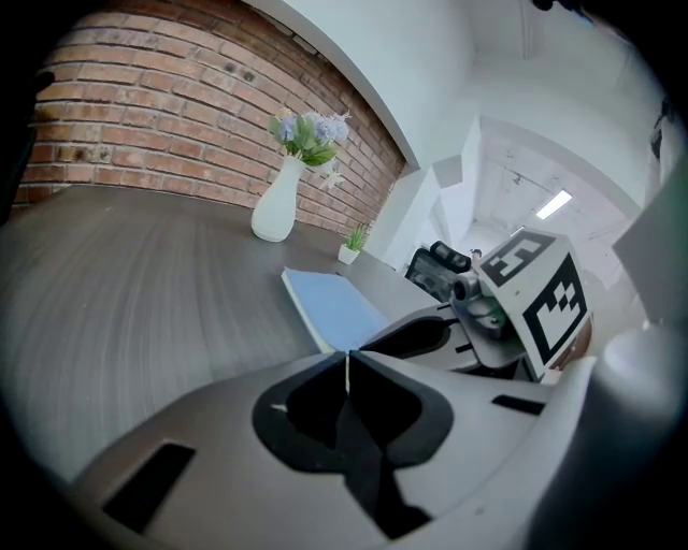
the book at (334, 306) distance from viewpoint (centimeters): 24.3
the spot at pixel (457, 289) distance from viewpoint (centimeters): 13.0
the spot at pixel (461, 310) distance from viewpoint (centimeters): 12.4
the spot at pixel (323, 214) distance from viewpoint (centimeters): 83.3
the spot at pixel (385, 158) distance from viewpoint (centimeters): 88.8
